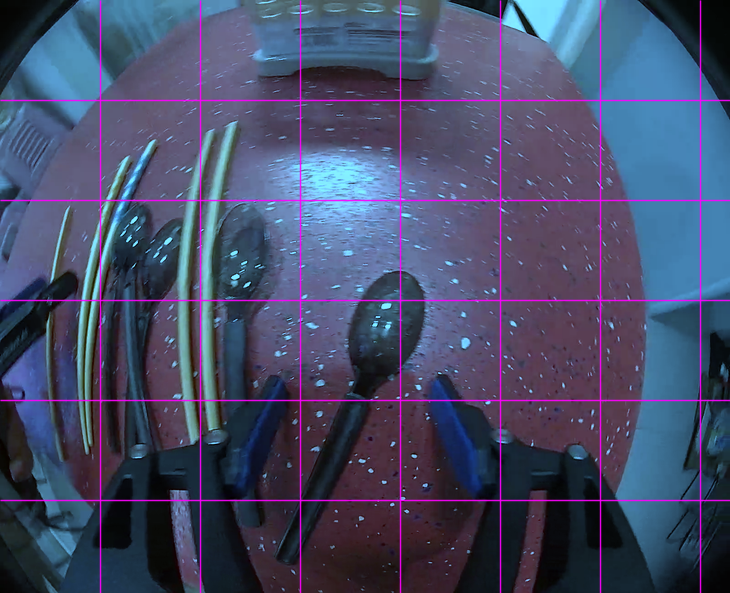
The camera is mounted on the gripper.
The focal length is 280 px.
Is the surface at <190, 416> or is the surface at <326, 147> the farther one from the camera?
The surface at <326, 147>.
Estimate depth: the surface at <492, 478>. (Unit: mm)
62 mm.
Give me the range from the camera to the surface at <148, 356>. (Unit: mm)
126 mm.
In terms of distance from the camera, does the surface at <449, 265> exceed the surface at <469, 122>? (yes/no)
No.
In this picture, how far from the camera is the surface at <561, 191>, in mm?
144 mm.
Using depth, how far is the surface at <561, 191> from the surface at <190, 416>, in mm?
265 mm.
